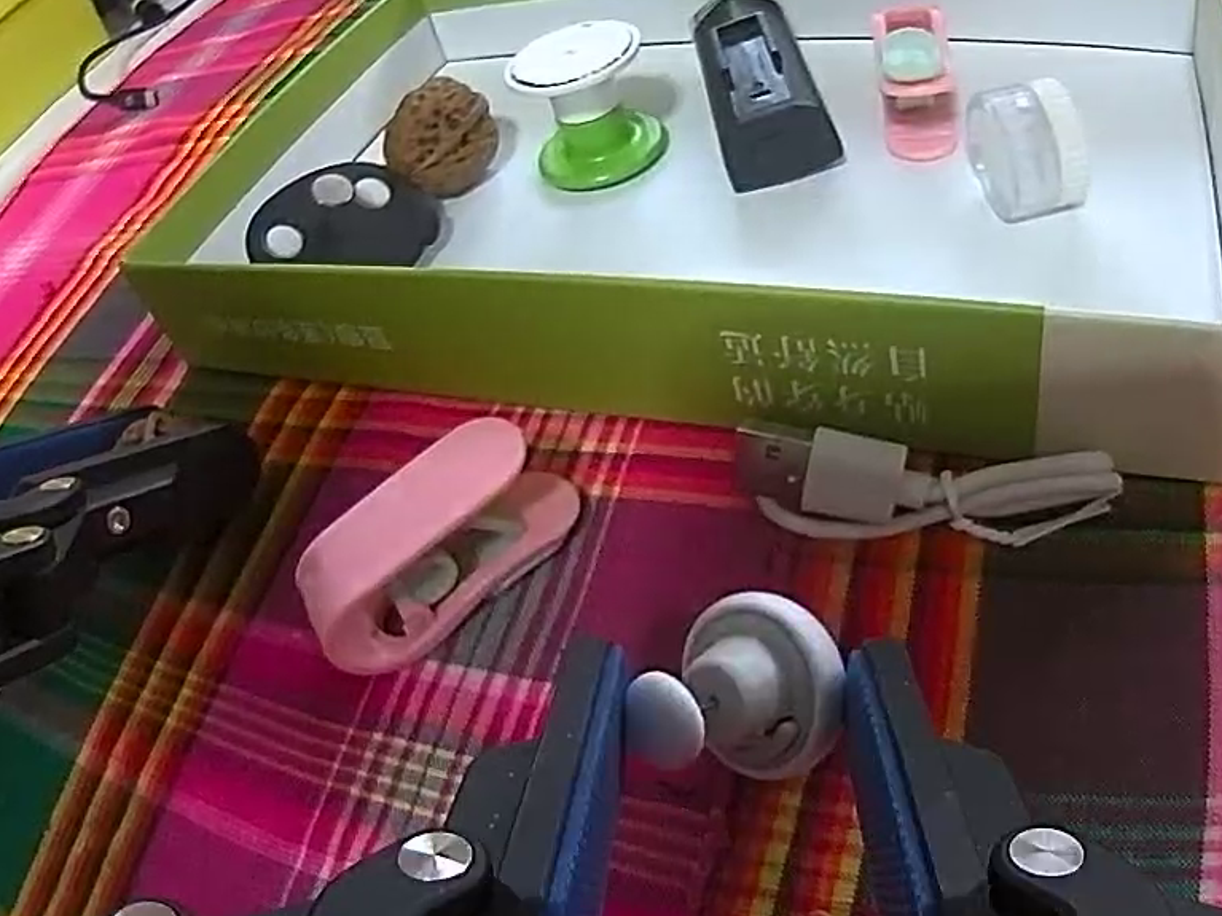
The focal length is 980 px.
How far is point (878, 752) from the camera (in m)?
0.094
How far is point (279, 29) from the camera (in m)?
0.388
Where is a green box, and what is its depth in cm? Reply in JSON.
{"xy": [575, 343], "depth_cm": 16.7}
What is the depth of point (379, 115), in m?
0.280
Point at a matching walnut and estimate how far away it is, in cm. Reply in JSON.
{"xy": [443, 131], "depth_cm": 23.2}
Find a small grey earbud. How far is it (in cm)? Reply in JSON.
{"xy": [767, 701], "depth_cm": 11.9}
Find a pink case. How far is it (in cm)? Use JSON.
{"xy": [432, 566], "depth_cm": 15.2}
